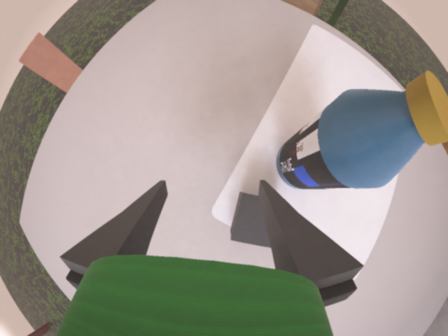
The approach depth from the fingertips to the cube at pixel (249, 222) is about 0.5 cm.
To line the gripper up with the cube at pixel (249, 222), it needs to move 3.2 cm right.
